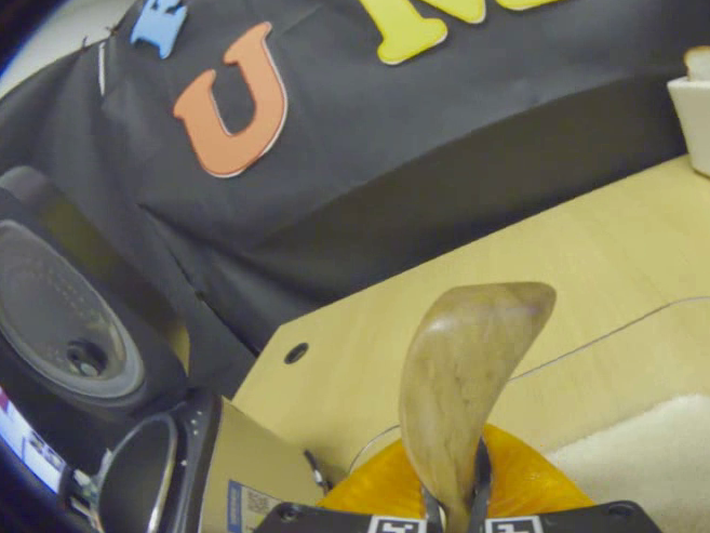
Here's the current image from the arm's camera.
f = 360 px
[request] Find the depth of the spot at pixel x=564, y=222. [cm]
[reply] 46.5
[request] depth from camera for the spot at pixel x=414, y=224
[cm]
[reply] 62.9
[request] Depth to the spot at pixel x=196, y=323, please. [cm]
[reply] 94.3
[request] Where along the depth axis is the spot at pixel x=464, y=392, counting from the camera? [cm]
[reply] 8.1
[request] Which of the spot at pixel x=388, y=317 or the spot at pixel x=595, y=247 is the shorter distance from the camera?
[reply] spot at pixel x=595, y=247
